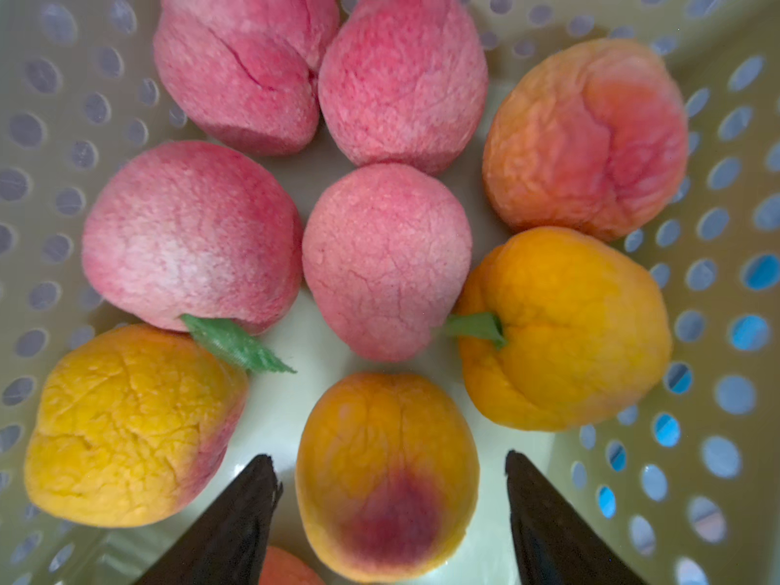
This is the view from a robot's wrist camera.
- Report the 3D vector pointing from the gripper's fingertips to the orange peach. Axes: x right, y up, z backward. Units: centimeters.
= (-0.3, 1.1, -0.7)
